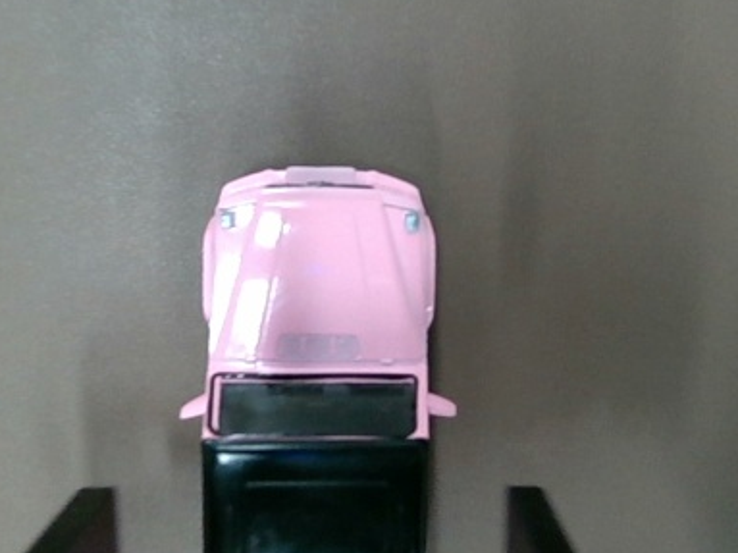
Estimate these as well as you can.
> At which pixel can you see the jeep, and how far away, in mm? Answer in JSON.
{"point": [318, 338], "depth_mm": 154}
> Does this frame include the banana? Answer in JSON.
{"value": false}
